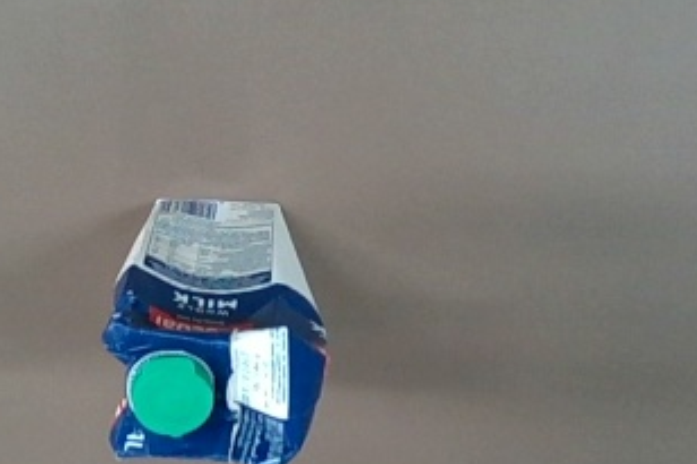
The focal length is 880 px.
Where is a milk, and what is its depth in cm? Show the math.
Location: (209, 361)
Opposite edges: (112, 316), (324, 350)
Apparent size = √((324 − 112)² + (350 − 316)²) = 215 px
True size ≈ 8.4 cm
Distance = focal length × true size / apparent size = 880 × 8.4 / 215 = 34.4 cm
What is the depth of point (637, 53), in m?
0.47
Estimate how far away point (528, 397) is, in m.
0.54
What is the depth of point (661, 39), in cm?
46.7
